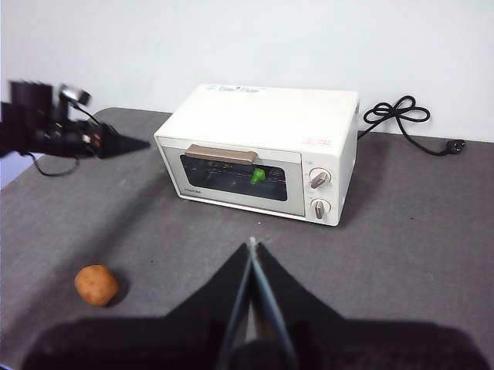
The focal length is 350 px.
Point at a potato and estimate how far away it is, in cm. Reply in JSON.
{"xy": [96, 283], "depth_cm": 61.7}
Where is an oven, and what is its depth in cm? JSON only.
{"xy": [263, 146], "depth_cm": 60.0}
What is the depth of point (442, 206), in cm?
70.9
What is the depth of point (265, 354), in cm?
9.7
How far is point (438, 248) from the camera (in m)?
0.640
